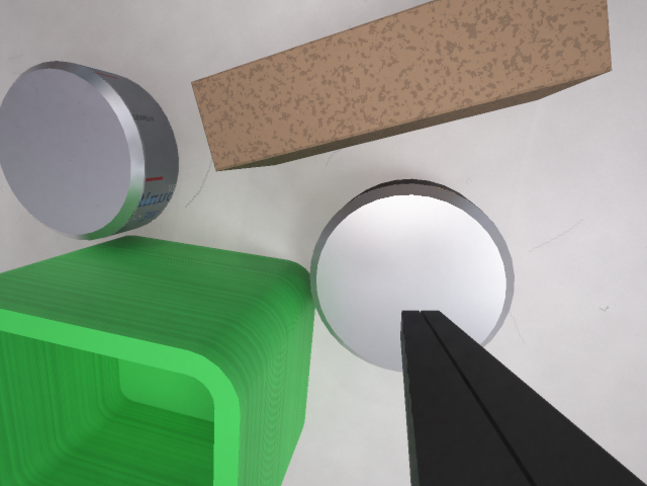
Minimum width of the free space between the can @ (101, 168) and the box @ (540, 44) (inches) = 1.9
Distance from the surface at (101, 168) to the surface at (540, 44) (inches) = 7.1
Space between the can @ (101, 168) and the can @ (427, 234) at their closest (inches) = 3.4
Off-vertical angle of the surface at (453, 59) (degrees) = 90
